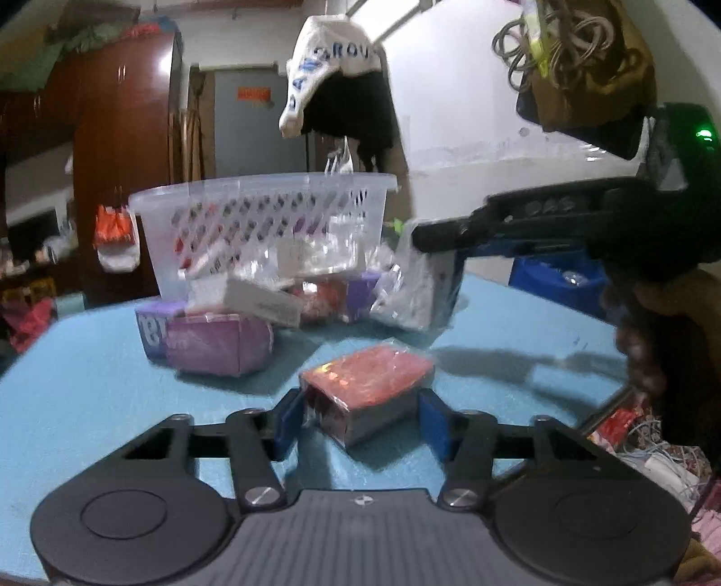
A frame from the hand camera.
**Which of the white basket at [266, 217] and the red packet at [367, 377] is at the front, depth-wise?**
The red packet.

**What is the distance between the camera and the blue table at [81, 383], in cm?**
Roughly 18.4 centimetres.

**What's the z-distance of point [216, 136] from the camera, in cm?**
Roughly 215.0 centimetres.

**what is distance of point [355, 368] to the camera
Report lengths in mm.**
Roughly 154 millimetres.

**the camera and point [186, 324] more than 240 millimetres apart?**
Nope.

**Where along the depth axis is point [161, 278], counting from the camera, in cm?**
Roughly 28.0 centimetres.

